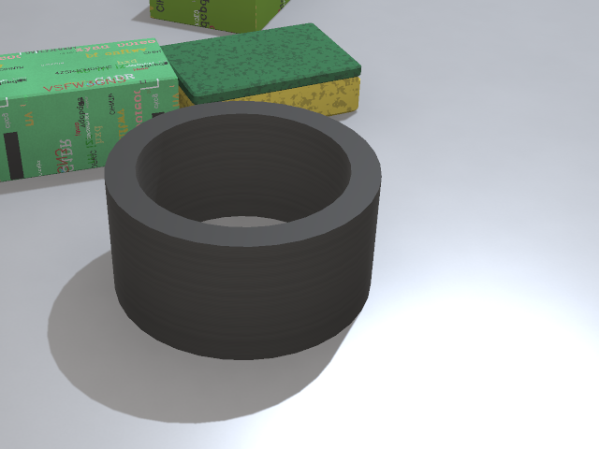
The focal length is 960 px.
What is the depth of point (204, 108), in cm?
37.1
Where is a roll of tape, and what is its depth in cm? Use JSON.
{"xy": [242, 267], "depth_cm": 30.3}
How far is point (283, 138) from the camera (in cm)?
37.3
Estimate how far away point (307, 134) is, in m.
0.37
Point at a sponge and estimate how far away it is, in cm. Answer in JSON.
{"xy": [268, 69], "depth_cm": 45.2}
